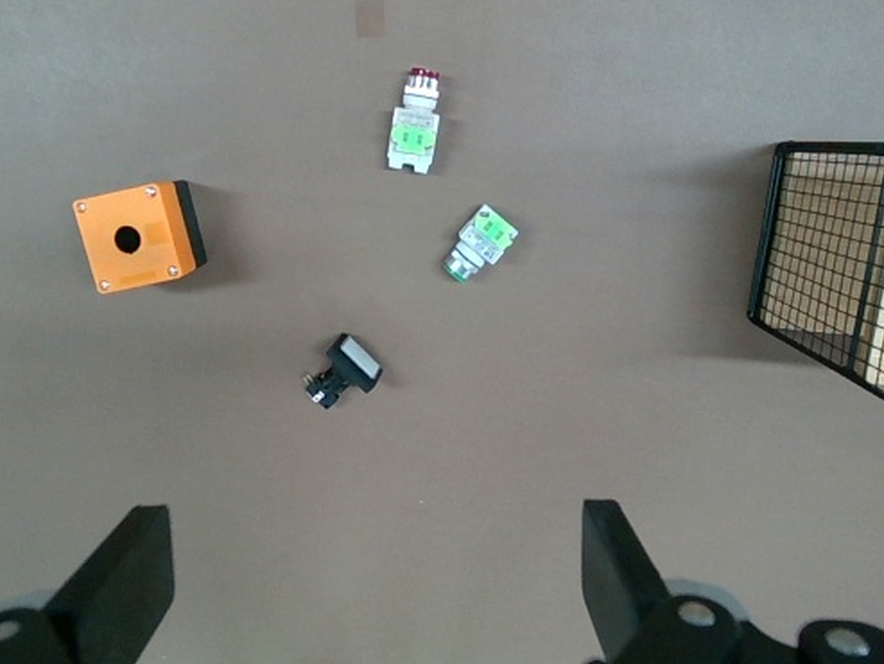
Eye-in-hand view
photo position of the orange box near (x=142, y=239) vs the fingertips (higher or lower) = Higher
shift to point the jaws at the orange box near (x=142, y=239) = Left: 21 centimeters, up: 4 centimeters
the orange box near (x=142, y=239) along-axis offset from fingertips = 39 centimeters
